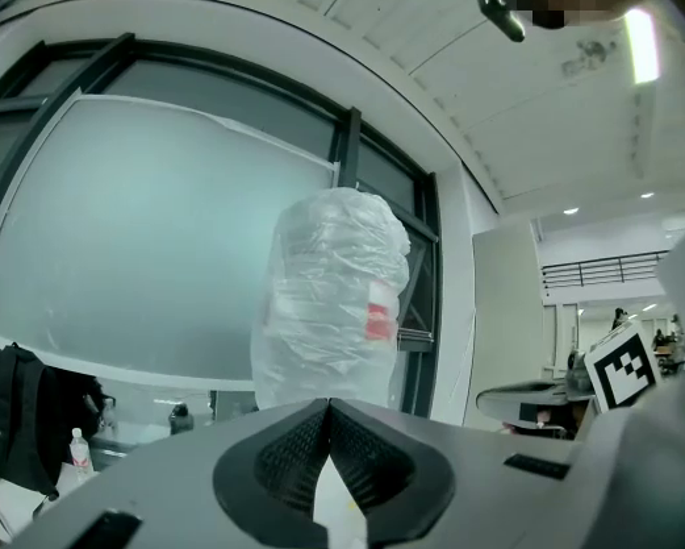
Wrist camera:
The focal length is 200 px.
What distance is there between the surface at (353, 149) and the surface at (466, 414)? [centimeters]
181.9 cm

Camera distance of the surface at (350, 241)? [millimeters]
297 mm

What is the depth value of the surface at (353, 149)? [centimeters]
113.2 cm

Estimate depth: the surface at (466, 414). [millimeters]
999 mm

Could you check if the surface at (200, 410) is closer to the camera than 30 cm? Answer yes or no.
no

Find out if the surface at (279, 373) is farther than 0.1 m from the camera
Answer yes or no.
yes

